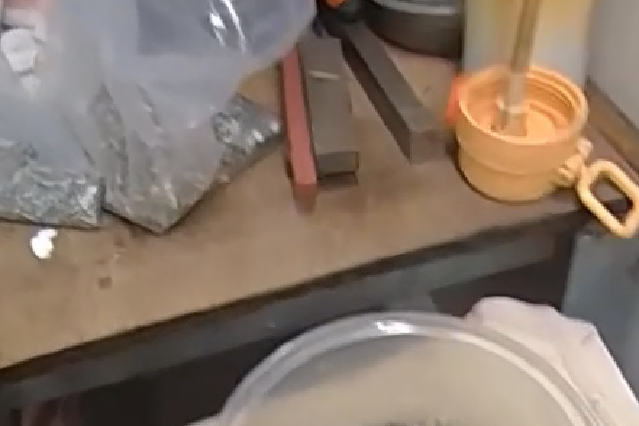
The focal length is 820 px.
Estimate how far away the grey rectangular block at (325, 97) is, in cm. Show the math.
Edges: (320, 33), (340, 179)
True span ≈ 8.6 cm
Apparent span = √((340 − 320)² + (179 − 33)²) = 147 px
Distance = focal length × true span / apparent span = 820 × 8.6 / 147 = 48.0 cm
